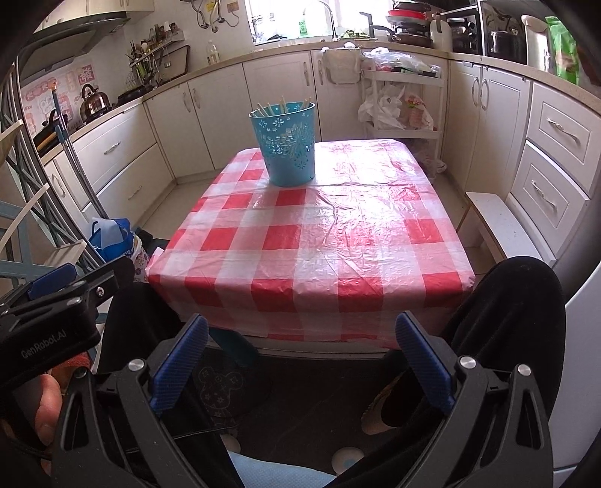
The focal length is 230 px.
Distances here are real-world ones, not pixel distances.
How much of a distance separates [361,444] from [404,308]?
1.501ft

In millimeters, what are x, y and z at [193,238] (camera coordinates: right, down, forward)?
(-194, -24, 380)

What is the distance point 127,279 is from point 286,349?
1.993 ft

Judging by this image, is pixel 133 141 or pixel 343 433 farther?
pixel 133 141

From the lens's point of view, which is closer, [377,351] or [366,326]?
[366,326]

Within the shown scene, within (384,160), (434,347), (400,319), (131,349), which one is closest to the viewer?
(434,347)

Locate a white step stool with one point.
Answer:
(503, 225)

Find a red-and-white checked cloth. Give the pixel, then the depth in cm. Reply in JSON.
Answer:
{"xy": [319, 240], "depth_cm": 34.1}

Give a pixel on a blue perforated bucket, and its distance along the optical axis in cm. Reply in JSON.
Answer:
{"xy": [286, 145], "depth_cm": 38.9}

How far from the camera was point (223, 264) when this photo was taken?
0.33 meters

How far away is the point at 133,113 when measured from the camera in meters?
0.97

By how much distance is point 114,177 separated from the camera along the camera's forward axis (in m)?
0.94

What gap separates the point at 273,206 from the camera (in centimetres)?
42.0

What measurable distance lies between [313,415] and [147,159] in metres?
1.64

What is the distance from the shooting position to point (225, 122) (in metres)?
1.18

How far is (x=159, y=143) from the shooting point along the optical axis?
50.05 inches

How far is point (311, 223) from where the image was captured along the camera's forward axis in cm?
37.1

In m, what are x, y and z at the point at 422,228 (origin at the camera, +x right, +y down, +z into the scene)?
(0.188, -0.037, 0.328)

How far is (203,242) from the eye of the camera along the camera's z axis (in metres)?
0.37

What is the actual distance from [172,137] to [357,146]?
1.32 meters
